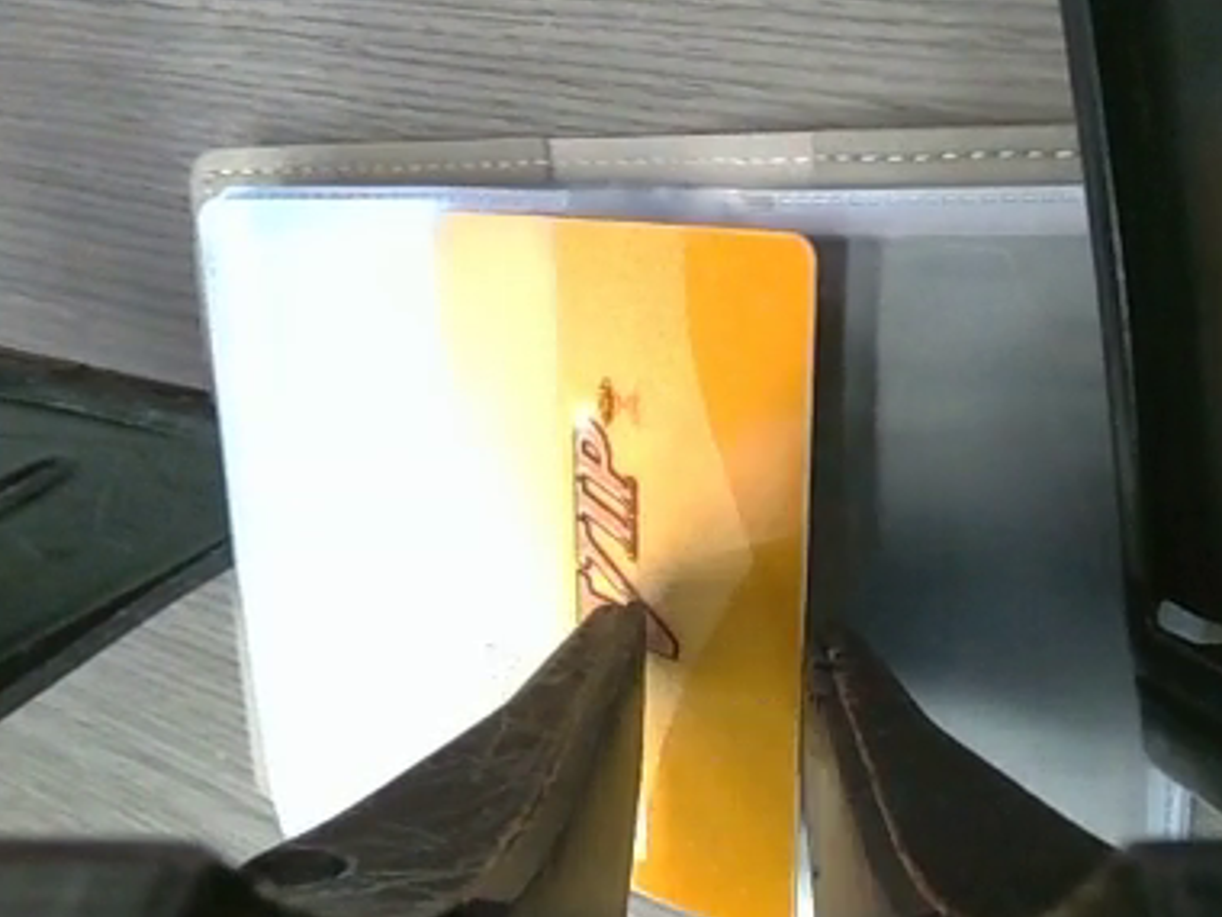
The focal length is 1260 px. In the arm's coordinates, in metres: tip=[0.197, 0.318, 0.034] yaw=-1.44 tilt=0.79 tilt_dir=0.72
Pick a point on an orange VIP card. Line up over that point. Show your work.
Orange VIP card: at (631, 361)
Going straight down, the gripper lands at: (717, 649)
Gap right in the image ≈ -0.011 m
Gap up in the image ≈ 0.034 m
Image right, in the arm's axes = (cos(yaw), sin(yaw)) = (cos(-1.44), sin(-1.44)) = (0.130, -0.991)
Image up, in the arm's axes = (-sin(yaw), cos(yaw)) = (0.991, 0.130)
Move = gap right * image right + gap up * image up = -0.011 * (0.130, -0.991) + 0.034 * (0.991, 0.130) = (0.032, 0.015) m
Target = tip + move = (0.197, 0.318) + (0.032, 0.015) = (0.229, 0.333) m
Distance to move = sqrt(0.032^2 + 0.015^2) = 0.035 m
Lined up to begin with (within 0.02 m)? 0.035 >= 0.02, so no
